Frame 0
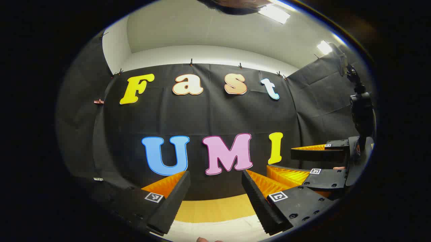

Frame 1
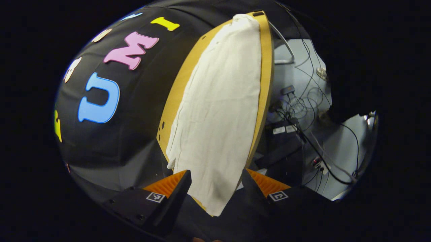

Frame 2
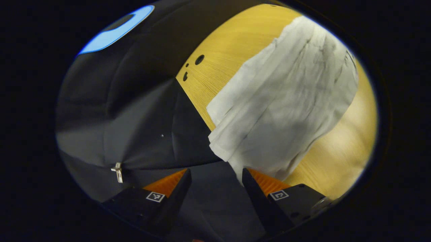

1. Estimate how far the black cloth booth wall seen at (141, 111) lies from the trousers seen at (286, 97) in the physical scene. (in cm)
56 cm
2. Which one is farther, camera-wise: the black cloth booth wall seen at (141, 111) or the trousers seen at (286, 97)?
the black cloth booth wall
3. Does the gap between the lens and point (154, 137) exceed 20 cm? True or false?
true
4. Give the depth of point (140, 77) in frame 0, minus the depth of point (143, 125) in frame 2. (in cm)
27 cm
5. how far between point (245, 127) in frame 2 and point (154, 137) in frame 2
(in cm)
47 cm
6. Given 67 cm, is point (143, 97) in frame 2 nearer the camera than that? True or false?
true
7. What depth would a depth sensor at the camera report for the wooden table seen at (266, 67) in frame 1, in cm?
17 cm
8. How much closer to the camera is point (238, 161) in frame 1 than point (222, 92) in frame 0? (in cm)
65 cm
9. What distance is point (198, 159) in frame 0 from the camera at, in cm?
67 cm
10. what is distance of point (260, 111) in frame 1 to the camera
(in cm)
17 cm
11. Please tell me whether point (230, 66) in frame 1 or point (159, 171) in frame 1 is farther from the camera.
point (159, 171) in frame 1
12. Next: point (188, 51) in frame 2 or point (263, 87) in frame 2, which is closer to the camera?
point (263, 87) in frame 2
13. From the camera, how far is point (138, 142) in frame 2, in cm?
42 cm
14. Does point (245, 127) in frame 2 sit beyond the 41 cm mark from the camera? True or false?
false
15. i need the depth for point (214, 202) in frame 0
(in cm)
67 cm
